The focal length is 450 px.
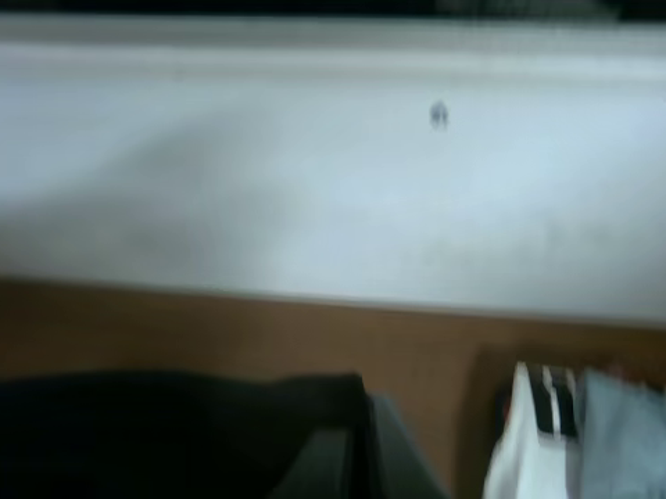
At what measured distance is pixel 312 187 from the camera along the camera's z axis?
1.651 feet

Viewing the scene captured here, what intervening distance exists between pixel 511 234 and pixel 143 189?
43.7cm

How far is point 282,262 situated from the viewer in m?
0.623

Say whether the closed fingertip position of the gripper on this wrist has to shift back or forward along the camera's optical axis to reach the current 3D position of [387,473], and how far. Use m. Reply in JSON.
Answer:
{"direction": "back", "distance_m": 0.035}

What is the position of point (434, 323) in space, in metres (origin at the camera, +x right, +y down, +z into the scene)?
(0.148, 0.107, 0.645)

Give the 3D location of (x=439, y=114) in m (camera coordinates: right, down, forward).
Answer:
(0.097, -0.124, 0.406)

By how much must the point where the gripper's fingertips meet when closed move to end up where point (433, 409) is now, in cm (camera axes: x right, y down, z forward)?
(12.4, 17.0, 47.4)

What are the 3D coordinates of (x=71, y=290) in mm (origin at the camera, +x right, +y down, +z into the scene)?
(-407, 64, 722)

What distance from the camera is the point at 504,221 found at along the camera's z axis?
50.6 cm

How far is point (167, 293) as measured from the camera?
27.82 inches

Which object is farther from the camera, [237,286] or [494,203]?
[237,286]

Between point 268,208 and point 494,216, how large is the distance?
0.862 ft

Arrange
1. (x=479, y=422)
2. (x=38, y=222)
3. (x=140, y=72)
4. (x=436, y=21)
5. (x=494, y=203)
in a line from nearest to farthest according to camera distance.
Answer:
(x=436, y=21) → (x=140, y=72) → (x=494, y=203) → (x=479, y=422) → (x=38, y=222)

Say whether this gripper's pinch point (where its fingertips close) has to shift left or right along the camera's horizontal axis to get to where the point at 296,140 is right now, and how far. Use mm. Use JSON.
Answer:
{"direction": "left", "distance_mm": 41}

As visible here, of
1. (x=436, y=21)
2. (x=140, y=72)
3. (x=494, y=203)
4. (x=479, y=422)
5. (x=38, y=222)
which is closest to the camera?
(x=436, y=21)

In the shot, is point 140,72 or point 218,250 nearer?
point 140,72

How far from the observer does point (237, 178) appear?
1.662ft

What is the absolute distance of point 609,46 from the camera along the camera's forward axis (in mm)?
356

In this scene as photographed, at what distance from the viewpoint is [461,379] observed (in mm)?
591

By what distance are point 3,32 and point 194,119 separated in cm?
18.3

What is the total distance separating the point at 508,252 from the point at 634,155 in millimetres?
179

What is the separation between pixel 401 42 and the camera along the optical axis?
37.7 centimetres

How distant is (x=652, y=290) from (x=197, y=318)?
0.634 metres

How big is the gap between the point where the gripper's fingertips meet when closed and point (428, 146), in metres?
0.378

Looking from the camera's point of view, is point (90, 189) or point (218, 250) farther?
point (218, 250)

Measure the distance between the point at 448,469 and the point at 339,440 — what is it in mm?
526

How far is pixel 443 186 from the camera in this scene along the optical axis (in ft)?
1.561
